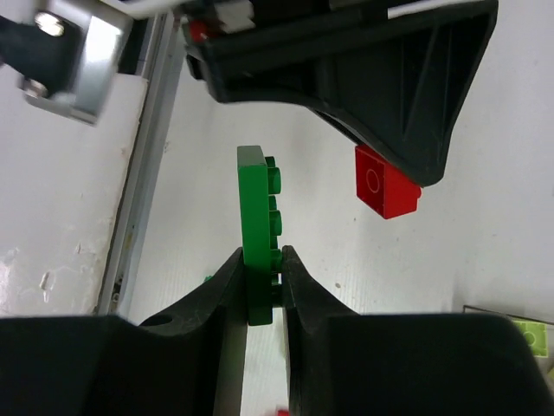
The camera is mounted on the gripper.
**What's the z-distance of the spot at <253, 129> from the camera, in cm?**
37.4 centimetres

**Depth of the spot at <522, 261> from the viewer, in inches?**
13.8 inches

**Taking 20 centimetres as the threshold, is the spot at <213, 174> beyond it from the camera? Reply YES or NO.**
YES

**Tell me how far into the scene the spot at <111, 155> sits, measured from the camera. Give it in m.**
0.367 metres

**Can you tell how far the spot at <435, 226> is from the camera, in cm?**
35.8 centimetres

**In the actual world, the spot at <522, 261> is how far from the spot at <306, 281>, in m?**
0.352 metres

